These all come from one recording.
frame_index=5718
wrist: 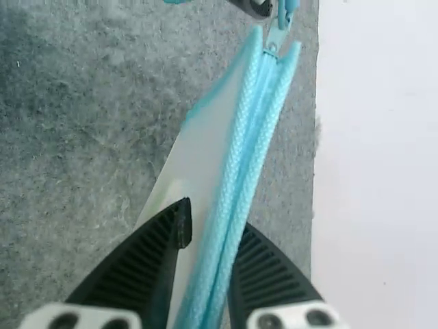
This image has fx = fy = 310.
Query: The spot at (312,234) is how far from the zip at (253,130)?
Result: Around 49.8 cm.
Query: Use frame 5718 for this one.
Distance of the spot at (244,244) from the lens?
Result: Around 10.9 cm.
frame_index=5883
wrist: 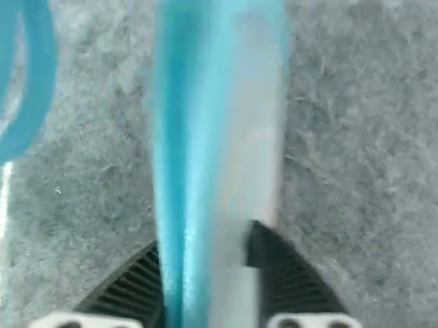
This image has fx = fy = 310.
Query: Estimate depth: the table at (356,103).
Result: Around 20.1 cm.
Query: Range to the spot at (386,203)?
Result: Around 21.0 cm.
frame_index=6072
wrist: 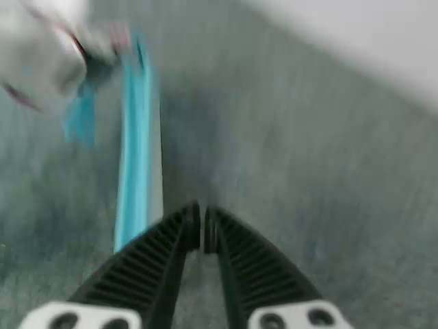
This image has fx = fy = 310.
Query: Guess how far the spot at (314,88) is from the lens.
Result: Around 43.7 cm.
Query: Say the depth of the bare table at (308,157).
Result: Around 39.5 cm.
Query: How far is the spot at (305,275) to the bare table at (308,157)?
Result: Around 14.3 cm.
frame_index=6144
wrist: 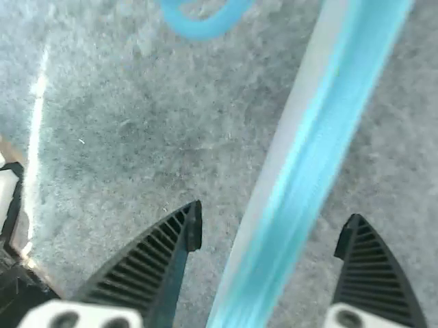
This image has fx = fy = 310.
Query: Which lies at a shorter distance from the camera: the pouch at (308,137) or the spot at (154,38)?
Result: The pouch at (308,137).
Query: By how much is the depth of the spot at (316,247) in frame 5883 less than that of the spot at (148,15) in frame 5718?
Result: 12.2 cm.
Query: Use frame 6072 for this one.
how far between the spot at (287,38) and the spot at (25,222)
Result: Around 40.6 cm.
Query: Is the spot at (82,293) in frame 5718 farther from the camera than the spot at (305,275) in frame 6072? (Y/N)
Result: N.
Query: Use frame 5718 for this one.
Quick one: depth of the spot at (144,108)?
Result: Around 33.3 cm.
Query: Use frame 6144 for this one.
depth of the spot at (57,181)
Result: Around 22.7 cm.
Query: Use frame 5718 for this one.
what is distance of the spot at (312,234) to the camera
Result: Around 56.9 cm.
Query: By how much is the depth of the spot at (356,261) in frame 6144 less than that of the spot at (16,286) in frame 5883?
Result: 10.4 cm.
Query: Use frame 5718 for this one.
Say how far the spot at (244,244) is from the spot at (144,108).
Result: Around 26.0 cm.
